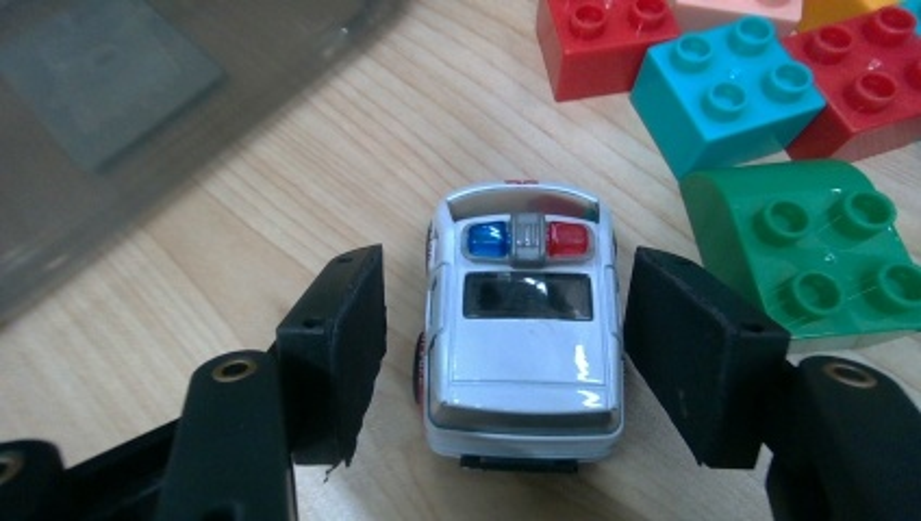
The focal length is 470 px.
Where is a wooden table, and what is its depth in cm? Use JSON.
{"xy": [326, 163], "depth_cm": 13.7}
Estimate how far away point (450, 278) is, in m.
0.07
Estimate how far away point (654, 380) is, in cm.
8.3
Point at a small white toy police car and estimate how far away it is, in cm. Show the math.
Location: (526, 335)
Opposite edges: (424, 324), (617, 324)
Size in the image = 617 − 424 = 193 px
Actual size ≈ 2.9 cm
Depth = focal length × actual size / size in the image = 470 × 2.9 / 193 = 7.1 cm
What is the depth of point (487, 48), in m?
0.15
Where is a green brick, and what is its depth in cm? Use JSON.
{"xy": [815, 250], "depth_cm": 9.7}
